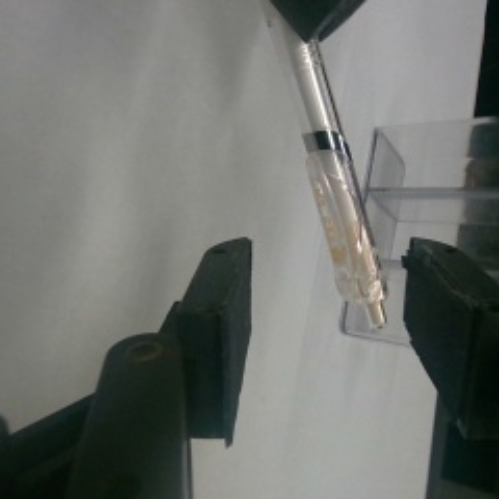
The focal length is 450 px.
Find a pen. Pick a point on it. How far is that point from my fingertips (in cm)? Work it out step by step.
Where the fingertips would meet: at (323, 275), depth ≈ 11.2 cm
Pen: at (360, 285), depth ≈ 13.3 cm
Forward = object depth - fingertip depth = 13.3 - 11.2 = 2.1 cm
Right of the fingertips ≈ 1.2 cm
Down from the fingertips ≈ 0.4 cm
Straight-line distance = √(forward² + right² + down²) = √(2.1² + 1.2² + 0.4²) = 2.5 cm
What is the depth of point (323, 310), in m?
0.232
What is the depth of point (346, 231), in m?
0.128
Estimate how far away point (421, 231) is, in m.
0.239
